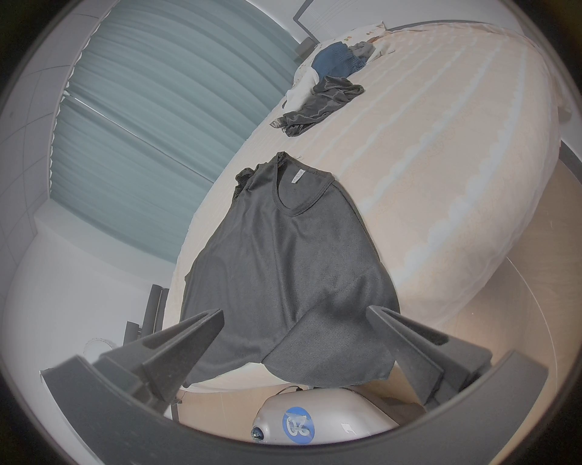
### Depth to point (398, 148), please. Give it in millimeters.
Close to 154 millimeters.

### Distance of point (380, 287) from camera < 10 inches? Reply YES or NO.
YES

